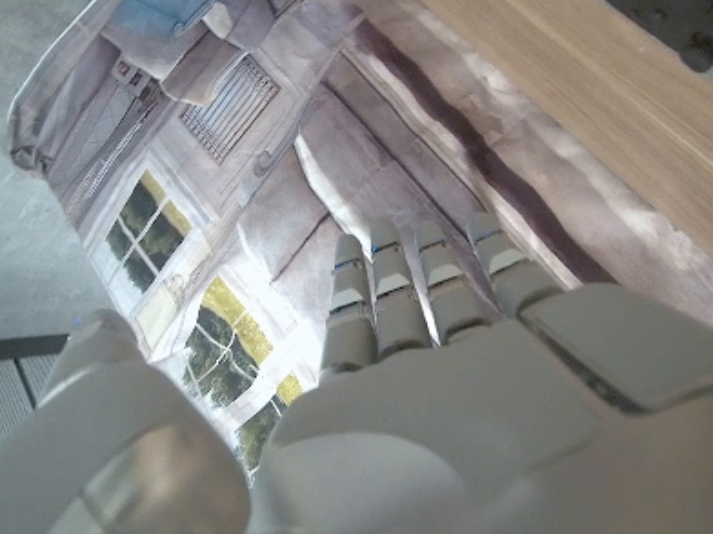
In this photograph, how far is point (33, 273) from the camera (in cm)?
131.5

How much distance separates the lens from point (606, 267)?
1.753 feet

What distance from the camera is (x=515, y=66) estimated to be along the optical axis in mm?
530

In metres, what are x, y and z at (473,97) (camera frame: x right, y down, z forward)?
(0.176, -0.234, 0.600)

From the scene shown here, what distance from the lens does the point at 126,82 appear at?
0.909 m

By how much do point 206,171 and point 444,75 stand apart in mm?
488

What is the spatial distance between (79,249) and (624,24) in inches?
60.82

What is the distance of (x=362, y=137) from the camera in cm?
61.4

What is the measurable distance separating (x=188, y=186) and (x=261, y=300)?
31.8 cm

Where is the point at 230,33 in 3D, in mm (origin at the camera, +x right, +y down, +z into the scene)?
(-251, -430, 811)

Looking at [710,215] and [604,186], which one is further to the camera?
[604,186]

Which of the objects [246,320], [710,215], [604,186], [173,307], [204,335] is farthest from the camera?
[173,307]

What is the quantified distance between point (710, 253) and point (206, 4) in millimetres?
965

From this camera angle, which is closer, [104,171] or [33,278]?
[104,171]

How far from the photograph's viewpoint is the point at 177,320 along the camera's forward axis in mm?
765

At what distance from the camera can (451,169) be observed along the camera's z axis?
0.581 metres

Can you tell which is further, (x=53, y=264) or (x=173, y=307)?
(x=53, y=264)

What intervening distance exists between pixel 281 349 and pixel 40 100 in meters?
0.796

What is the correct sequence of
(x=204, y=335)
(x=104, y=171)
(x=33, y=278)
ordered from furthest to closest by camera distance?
1. (x=33, y=278)
2. (x=104, y=171)
3. (x=204, y=335)

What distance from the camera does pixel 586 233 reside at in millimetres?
539

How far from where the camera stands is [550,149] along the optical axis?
1.835 ft

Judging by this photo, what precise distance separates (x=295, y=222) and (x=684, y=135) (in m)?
0.478

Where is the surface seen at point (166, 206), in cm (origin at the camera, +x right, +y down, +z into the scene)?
(-39.0, -11.7, 84.9)
